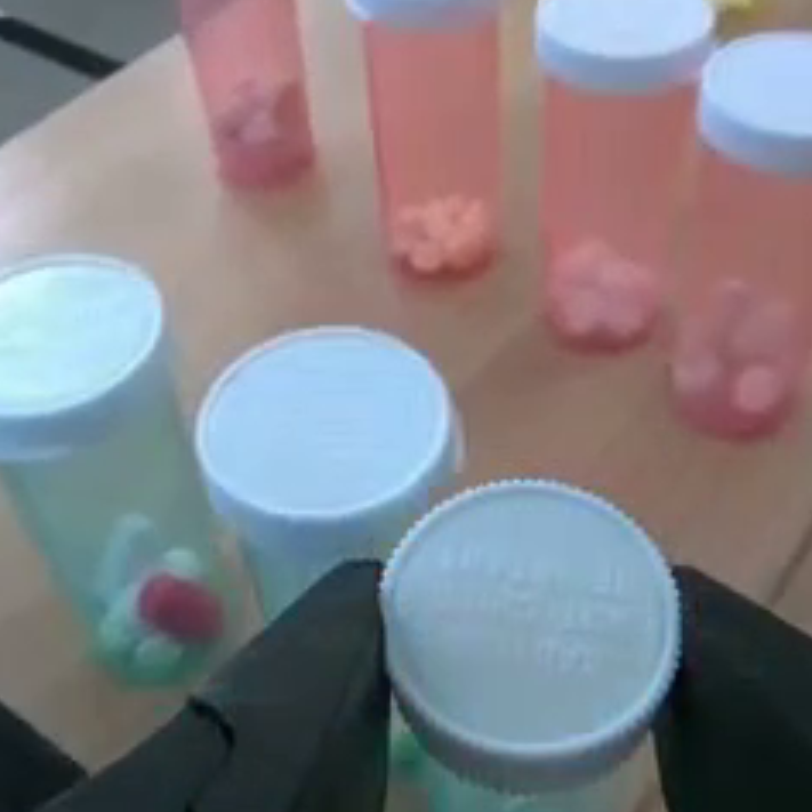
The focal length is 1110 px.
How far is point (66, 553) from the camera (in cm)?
13.9
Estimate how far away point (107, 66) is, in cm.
209.3
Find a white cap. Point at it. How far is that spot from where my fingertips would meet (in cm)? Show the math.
Where the fingertips would meet: at (538, 621), depth ≈ 11.0 cm
White cap: at (532, 594), depth ≈ 9.6 cm
Ahead = object depth − fingertip depth = 9.6 − 11.0 = -1.4 cm
Right of the fingertips ≈ -0.2 cm
Down from the fingertips ≈ -0.5 cm
Distance = √(ahead² + right² + down²) = √((-1.4)² + (-0.2)² + (-0.5)²) = 1.5 cm
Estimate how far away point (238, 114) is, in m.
0.228
